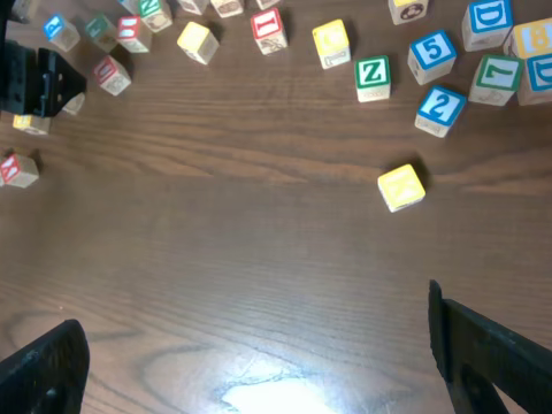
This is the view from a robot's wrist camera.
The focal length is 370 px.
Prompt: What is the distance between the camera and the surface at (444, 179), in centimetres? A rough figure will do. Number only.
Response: 35

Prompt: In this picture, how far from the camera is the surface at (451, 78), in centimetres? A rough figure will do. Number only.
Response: 36

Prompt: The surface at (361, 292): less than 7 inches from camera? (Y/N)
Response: N

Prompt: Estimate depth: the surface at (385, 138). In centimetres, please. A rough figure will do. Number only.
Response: 37

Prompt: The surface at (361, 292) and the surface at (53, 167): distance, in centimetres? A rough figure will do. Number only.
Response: 41

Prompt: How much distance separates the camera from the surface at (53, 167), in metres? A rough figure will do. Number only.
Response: 0.47

